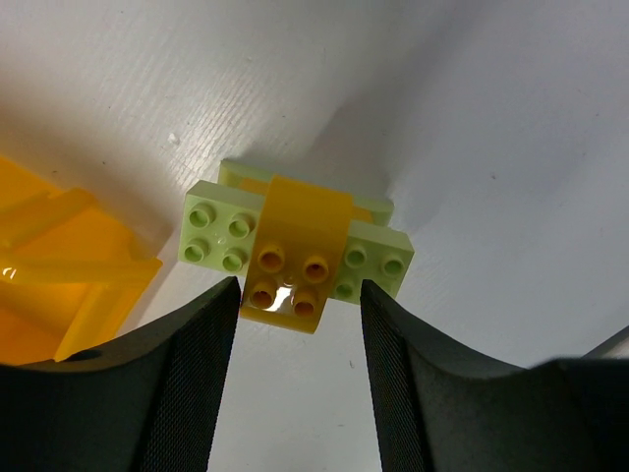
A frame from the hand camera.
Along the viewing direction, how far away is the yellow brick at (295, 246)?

The distance between the camera and the yellow brick at (295, 246) comes out to 5.3 in.

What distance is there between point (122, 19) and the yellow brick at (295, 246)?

Between point (122, 19) and the yellow brick at (295, 246), the distance is 5.4 in.

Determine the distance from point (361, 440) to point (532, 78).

The distance from point (361, 440) to point (532, 78) is 10.1 in.

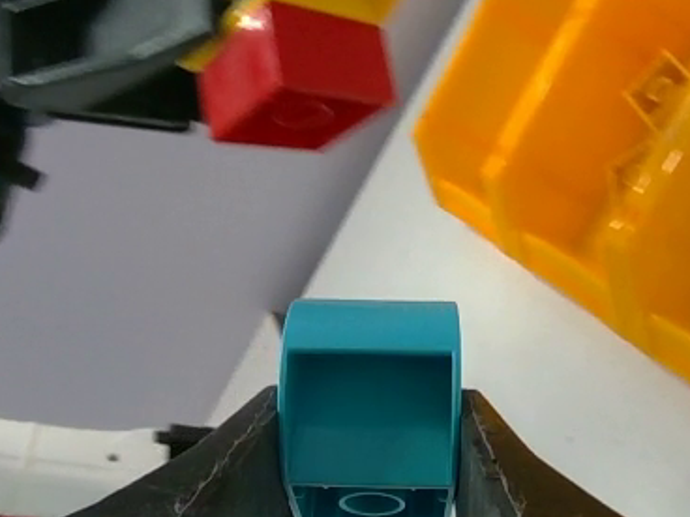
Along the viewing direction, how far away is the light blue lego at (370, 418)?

The distance between the camera and the light blue lego at (370, 418) comes out to 5.2 in.

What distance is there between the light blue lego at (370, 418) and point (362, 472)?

Between the light blue lego at (370, 418) and point (362, 472), the distance is 0.4 in.

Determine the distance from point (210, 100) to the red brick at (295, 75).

The distance from point (210, 100) to the red brick at (295, 75) is 1.1 in.

